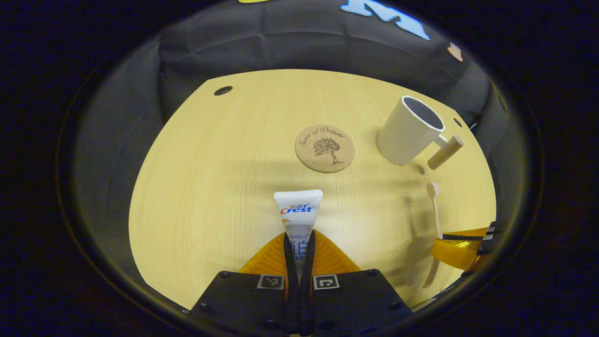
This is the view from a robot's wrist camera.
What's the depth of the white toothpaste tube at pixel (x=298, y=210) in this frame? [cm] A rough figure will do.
15cm

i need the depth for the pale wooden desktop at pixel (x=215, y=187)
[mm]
186mm

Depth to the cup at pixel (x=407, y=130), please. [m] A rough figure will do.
0.16m

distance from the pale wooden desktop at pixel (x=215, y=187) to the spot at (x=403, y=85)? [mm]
916mm

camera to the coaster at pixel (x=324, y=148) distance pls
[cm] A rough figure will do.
22cm

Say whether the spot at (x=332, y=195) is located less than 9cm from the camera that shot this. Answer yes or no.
No

